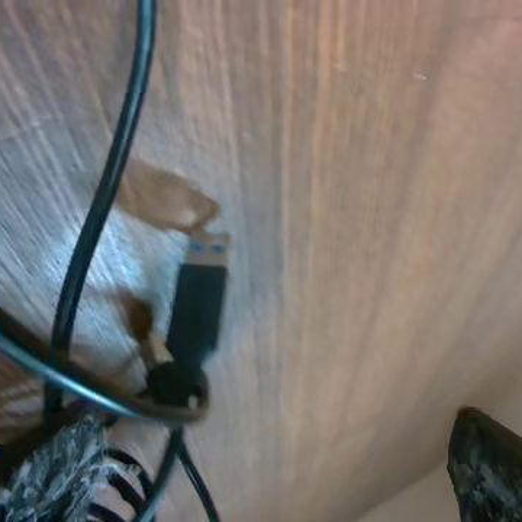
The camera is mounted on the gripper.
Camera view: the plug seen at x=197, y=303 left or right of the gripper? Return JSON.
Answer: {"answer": "left"}
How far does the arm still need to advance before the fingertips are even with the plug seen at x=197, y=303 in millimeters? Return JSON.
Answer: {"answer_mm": 67}
